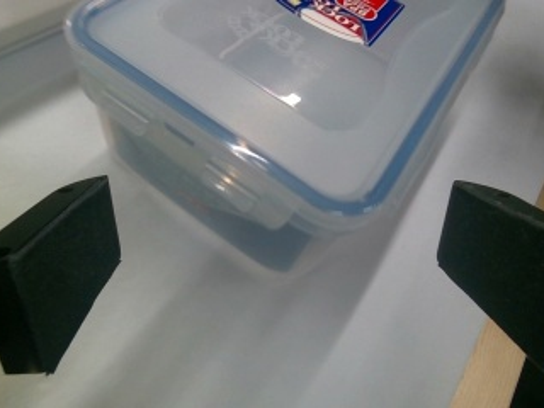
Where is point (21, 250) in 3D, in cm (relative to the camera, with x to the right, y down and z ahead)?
(-4.4, 0.8, 6.2)

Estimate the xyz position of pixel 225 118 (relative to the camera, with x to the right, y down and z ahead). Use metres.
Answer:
(-0.014, -0.026, 0.110)

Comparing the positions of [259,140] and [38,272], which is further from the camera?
[259,140]

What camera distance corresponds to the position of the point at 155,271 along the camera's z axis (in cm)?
15.1

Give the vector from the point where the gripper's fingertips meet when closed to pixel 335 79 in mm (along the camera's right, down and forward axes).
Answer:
(18, -45, 16)

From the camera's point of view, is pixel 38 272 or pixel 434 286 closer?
pixel 38 272

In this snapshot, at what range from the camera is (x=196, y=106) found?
0.111 m

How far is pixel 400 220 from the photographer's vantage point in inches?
7.65

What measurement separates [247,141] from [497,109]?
9.18 inches

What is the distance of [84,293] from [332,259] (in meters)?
0.116

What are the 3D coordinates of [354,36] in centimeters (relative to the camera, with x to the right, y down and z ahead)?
(3.1, -6.4, 14.2)

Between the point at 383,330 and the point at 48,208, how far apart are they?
13.8cm

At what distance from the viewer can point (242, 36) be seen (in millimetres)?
129

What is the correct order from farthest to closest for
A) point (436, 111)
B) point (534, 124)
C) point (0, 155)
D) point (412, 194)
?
1. point (534, 124)
2. point (412, 194)
3. point (0, 155)
4. point (436, 111)

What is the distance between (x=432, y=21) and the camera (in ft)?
0.535

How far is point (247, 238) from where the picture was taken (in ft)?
0.531

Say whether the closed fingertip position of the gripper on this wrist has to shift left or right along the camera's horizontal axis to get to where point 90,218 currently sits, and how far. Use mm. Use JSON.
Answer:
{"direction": "left", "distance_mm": 46}

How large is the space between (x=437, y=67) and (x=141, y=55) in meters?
0.112

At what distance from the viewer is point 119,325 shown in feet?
0.449

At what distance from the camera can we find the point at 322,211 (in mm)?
104

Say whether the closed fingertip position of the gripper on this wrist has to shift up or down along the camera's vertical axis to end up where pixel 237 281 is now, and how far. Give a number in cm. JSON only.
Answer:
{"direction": "down", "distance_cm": 3.1}

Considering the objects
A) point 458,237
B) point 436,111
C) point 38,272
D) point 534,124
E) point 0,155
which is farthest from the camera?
point 534,124

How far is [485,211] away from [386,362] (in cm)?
9.5

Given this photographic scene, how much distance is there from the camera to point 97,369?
0.128m

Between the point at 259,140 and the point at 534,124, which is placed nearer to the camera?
the point at 259,140

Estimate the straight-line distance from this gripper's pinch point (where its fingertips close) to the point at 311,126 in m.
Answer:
0.028

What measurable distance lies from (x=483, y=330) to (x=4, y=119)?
24.6cm
